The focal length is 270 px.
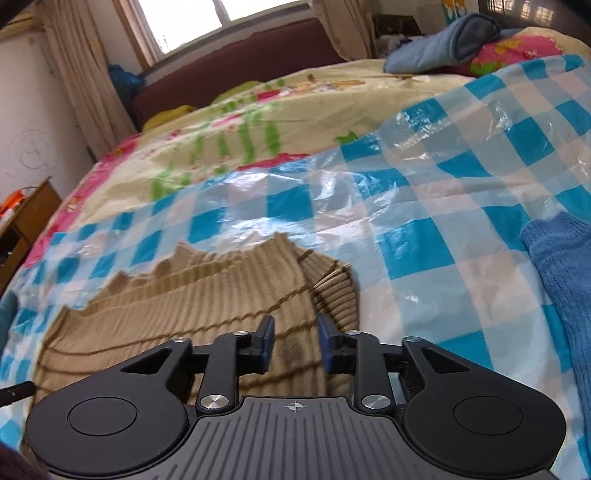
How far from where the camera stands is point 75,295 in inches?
13.25

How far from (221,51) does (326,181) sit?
1.900 metres

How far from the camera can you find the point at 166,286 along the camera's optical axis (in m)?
0.264

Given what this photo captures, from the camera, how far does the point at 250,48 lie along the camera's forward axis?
1487 mm

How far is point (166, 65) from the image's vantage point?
1632 millimetres

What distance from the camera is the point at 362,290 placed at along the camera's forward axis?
0.207 meters

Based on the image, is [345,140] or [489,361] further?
[345,140]

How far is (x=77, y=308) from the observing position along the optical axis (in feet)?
1.028

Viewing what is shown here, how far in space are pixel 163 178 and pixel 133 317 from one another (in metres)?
0.352

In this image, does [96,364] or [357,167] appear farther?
[357,167]

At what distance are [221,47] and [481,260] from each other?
2206 millimetres

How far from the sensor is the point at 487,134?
26.3 cm

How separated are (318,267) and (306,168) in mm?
204

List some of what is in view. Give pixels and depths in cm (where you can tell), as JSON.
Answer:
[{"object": "blue knit", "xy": [562, 295]}, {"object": "rolled blue cloth", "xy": [443, 44], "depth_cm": 40.2}]

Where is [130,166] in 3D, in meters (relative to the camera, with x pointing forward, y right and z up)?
(0.713, -0.515, 0.273)

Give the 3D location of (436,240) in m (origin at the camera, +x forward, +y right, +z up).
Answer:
(0.210, 0.117, 0.012)

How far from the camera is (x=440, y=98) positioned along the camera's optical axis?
0.302m

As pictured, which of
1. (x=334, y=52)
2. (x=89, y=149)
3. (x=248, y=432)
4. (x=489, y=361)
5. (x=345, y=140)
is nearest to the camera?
(x=248, y=432)
